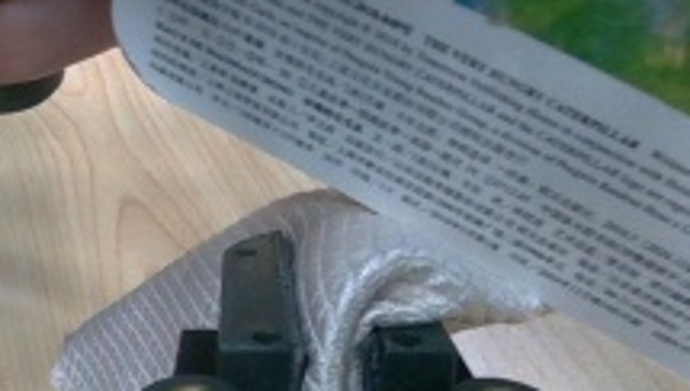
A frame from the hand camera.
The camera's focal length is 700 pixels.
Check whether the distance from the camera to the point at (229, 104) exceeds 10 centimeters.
nope

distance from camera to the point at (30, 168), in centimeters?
about 21.3 centimeters

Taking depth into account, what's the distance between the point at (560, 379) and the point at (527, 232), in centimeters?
about 13.1 centimeters

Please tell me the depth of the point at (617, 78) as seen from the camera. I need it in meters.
about 0.059 meters

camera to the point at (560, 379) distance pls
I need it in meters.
about 0.188 meters

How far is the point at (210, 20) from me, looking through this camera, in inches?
about 2.7 inches

